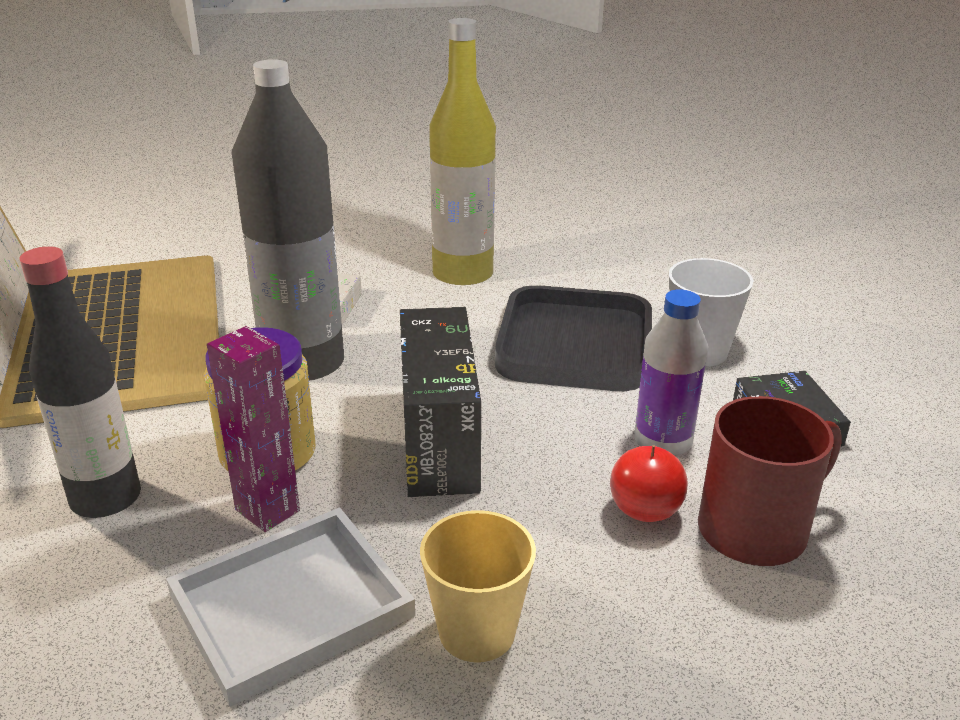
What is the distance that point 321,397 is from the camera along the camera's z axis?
37.79 inches

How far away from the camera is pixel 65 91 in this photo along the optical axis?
179.6 cm

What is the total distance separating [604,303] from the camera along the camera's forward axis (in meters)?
1.107

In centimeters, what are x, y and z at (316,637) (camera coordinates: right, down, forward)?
(-11.9, 20.2, 69.8)

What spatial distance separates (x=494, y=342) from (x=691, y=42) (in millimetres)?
1354

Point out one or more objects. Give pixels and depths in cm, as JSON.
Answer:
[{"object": "bottle", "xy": [77, 394], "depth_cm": 74.4}]

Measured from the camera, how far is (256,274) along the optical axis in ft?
3.046

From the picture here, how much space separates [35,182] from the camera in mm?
1424

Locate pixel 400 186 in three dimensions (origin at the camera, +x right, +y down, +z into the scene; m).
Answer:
(-0.118, -0.257, 1.421)

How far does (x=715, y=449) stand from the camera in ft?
2.464

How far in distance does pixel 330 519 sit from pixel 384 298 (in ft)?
1.320

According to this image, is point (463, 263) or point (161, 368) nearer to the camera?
point (161, 368)

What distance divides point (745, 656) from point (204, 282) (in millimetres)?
750

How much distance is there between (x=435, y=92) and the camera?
180.7 cm

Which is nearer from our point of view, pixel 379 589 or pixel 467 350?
pixel 379 589

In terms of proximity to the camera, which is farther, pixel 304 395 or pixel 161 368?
pixel 161 368

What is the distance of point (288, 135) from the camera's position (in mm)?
859

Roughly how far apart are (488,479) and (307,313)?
0.250 metres
